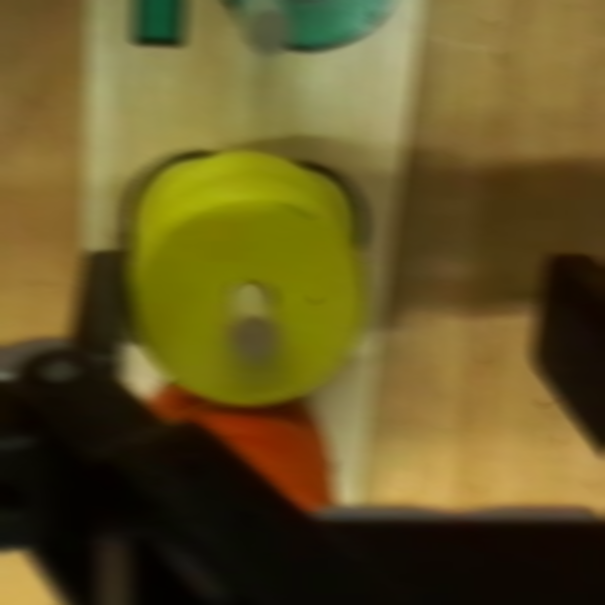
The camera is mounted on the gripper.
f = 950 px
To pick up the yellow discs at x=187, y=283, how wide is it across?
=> 1.5 inches
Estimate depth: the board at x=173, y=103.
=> 6.6 inches
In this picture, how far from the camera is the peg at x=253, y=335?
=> 5.7 inches
